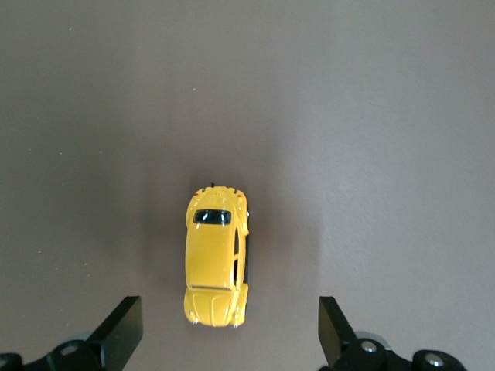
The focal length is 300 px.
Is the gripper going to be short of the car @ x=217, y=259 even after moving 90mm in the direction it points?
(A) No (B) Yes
(A)
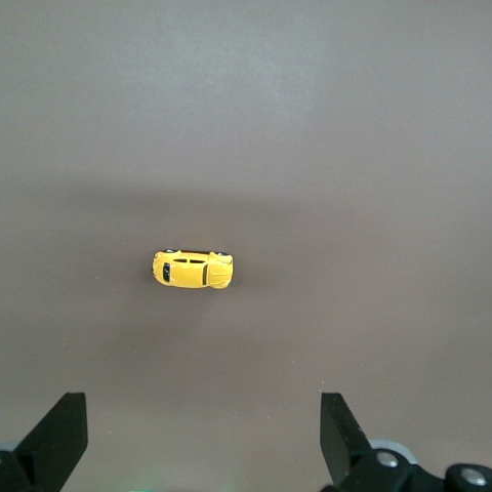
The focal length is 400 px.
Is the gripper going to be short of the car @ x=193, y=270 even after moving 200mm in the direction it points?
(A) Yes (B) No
(A)
